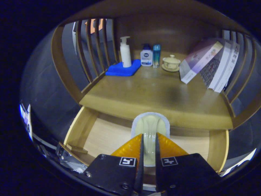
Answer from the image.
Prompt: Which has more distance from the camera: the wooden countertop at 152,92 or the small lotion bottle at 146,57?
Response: the small lotion bottle

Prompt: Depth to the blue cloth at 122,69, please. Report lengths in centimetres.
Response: about 36.5 cm

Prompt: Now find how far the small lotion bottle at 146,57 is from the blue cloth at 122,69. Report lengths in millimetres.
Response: about 133 mm

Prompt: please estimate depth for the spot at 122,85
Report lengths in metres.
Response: about 0.317 m

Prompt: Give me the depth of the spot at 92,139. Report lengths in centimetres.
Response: about 29.3 cm

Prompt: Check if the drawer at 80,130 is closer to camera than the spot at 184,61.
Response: yes

